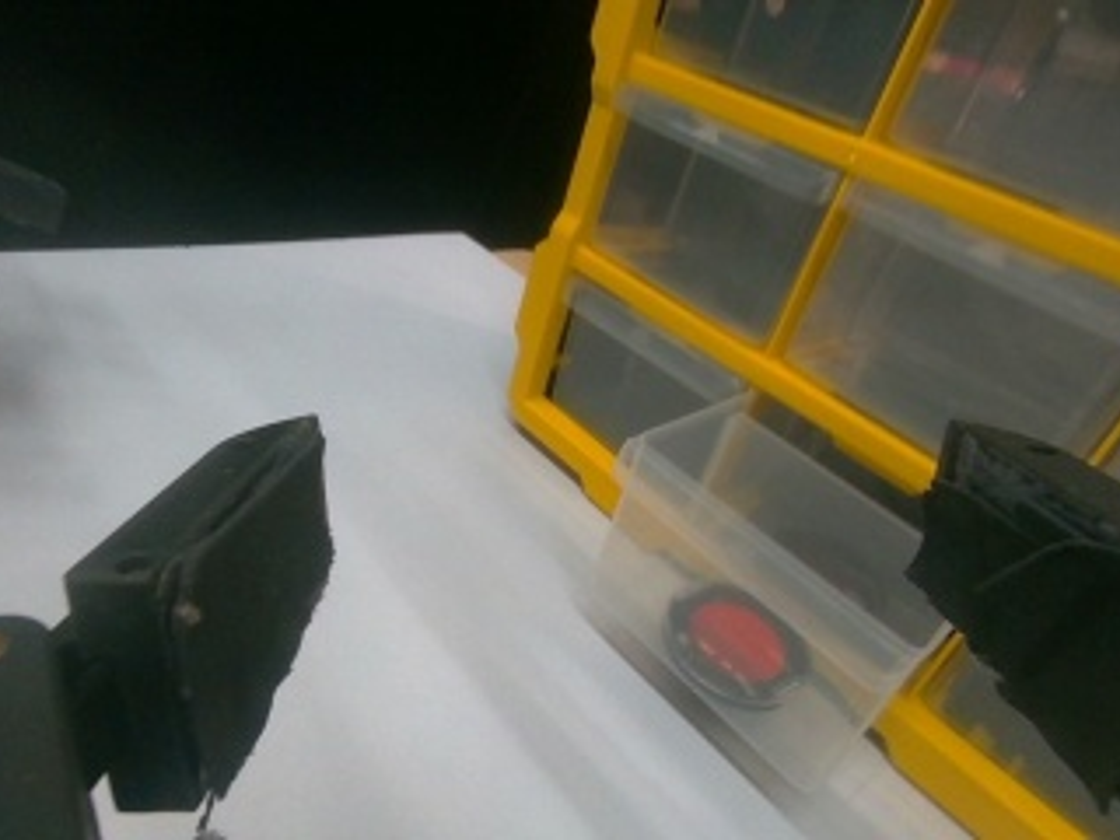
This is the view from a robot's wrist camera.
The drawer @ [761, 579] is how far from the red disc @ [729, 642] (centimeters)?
4
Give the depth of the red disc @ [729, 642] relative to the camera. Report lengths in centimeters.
27
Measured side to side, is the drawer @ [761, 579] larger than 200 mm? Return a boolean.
False
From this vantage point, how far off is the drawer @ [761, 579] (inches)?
10
